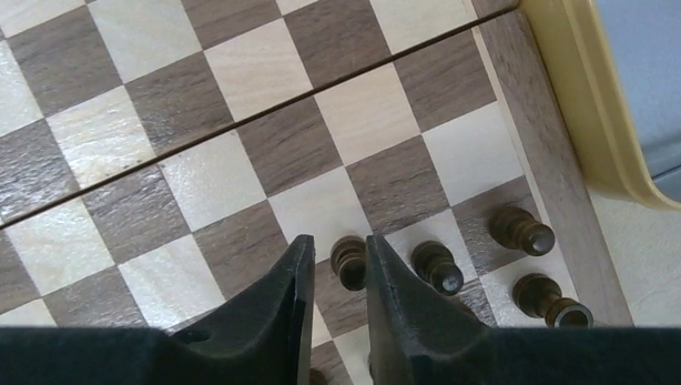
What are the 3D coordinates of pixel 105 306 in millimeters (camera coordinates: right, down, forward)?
(-88, 43, 179)

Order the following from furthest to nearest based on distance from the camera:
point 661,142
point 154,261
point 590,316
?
point 661,142 → point 154,261 → point 590,316

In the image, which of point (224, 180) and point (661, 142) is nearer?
point (224, 180)

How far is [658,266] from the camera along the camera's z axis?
21.4 cm

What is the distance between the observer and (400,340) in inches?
2.89

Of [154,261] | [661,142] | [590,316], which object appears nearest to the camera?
[590,316]

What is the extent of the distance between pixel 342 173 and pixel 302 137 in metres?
0.020

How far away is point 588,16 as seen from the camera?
0.480 feet

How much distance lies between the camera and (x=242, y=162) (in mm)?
175

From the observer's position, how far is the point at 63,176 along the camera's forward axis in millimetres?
173

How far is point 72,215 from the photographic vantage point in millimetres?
175

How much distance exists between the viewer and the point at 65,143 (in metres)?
0.172

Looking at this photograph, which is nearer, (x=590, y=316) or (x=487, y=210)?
(x=590, y=316)

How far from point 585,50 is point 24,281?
21.2cm

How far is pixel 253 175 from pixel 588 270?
0.440ft

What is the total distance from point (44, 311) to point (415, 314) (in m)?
0.156

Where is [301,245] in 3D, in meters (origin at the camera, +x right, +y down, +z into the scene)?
(-0.011, 0.015, 0.134)

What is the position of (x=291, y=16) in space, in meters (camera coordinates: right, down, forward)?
(-0.017, -0.062, 0.170)

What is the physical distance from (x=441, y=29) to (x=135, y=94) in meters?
0.112

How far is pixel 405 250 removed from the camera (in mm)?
182

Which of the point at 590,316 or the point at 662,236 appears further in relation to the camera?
the point at 662,236

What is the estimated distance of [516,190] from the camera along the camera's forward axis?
0.181m

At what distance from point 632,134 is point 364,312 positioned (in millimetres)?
110
